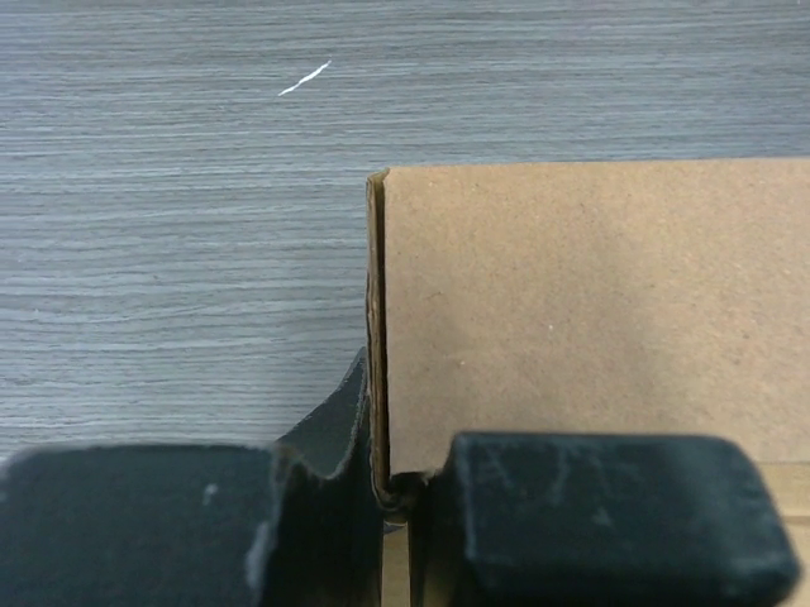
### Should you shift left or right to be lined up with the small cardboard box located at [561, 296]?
right

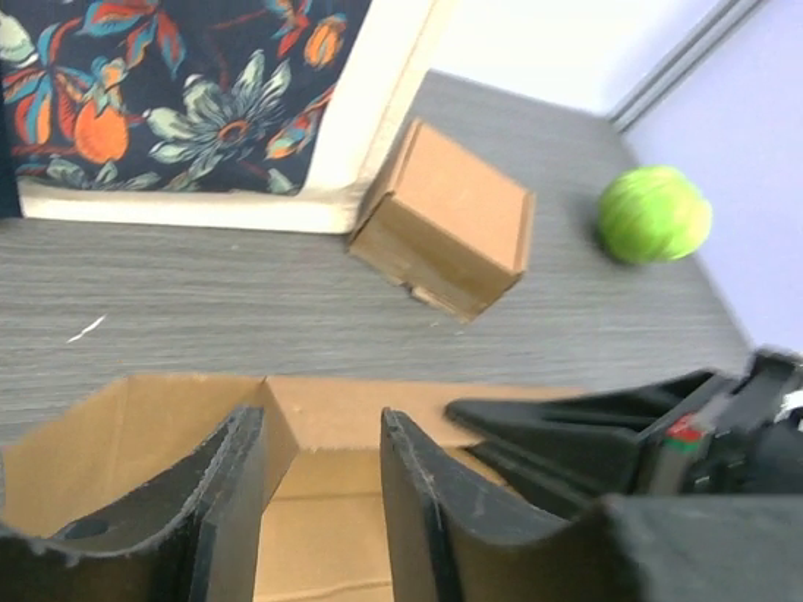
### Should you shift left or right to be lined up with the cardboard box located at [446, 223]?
right

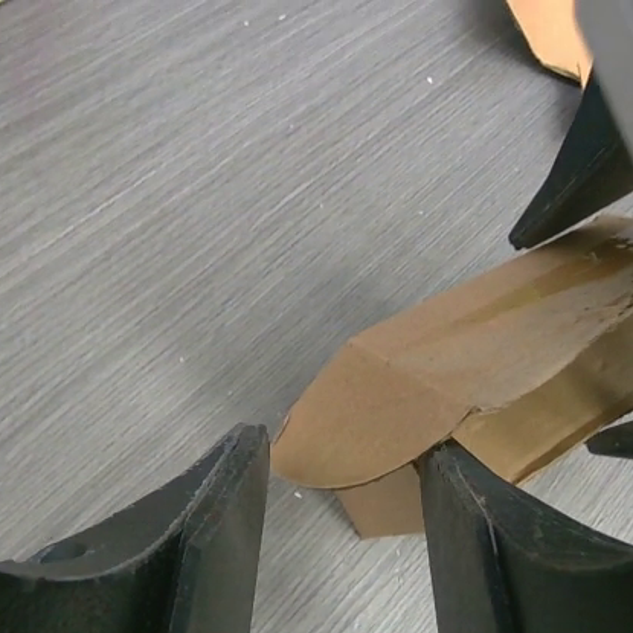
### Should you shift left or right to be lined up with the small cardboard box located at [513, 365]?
right

